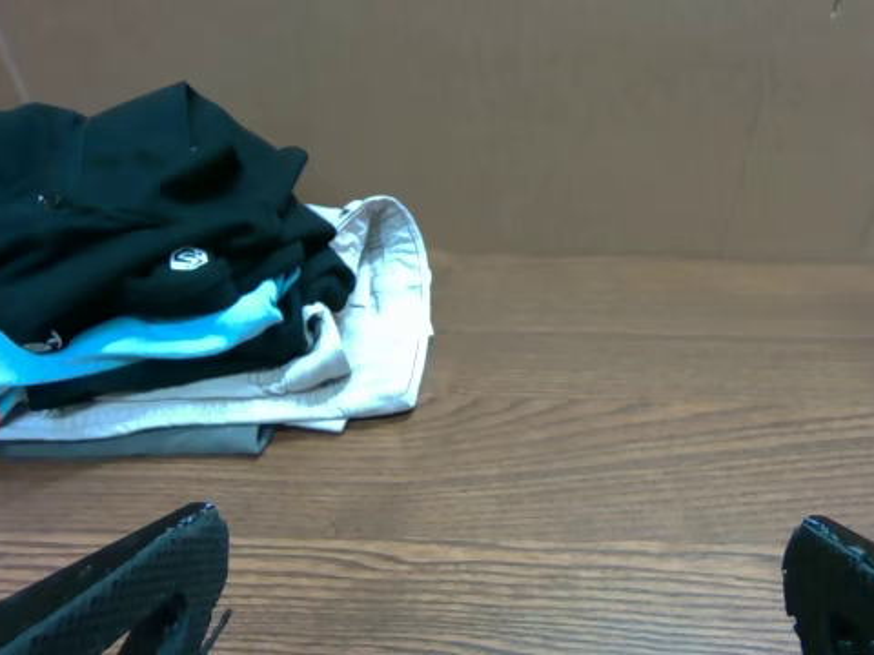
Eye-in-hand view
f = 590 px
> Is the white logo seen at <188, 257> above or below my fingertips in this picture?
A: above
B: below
A
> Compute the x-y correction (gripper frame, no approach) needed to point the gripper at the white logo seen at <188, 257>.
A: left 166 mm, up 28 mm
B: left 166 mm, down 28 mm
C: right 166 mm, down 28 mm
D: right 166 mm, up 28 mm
B
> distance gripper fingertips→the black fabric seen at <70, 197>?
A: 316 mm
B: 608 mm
A
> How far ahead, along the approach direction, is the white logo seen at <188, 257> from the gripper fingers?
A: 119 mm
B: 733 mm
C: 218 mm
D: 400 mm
C
